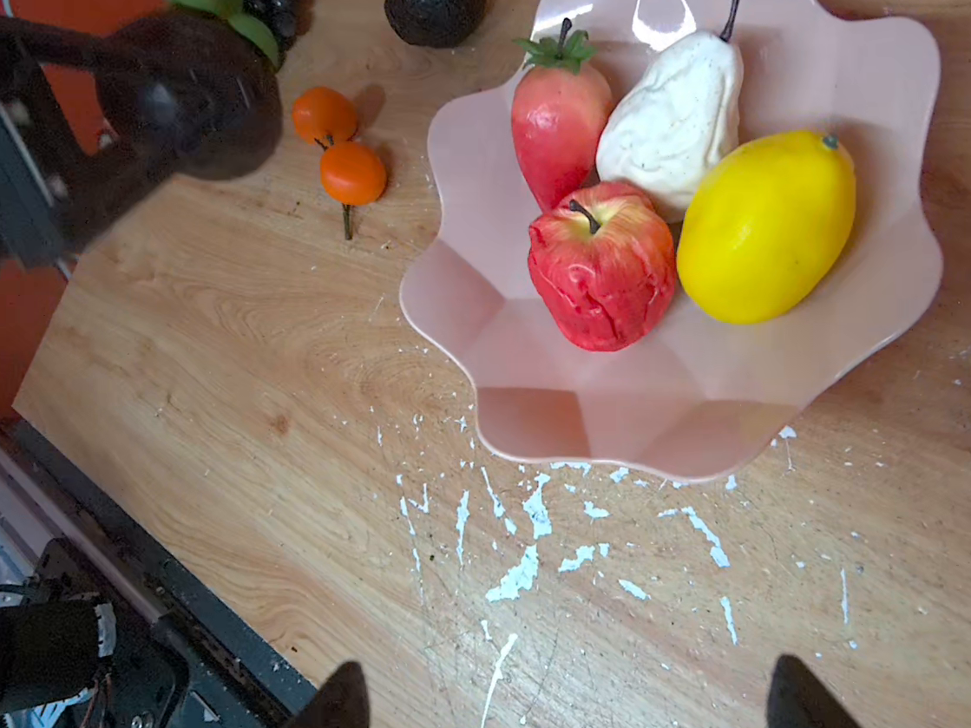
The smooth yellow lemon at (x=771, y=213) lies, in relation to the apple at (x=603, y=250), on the right side of it in the image.
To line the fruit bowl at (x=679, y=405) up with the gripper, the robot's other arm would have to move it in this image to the left.
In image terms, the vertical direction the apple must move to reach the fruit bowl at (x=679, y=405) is down.
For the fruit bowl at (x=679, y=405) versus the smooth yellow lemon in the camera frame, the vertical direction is down.
